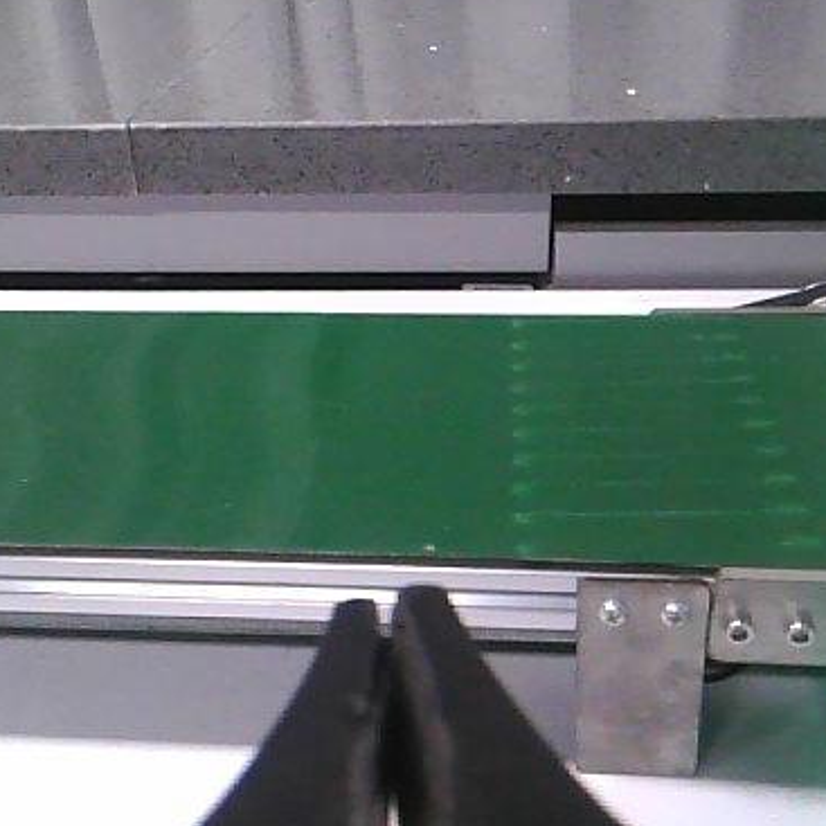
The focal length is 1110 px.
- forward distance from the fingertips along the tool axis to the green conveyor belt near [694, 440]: 21.5 centimetres
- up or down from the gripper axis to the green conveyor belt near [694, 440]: down
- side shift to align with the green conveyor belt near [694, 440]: 9.2 centimetres to the right
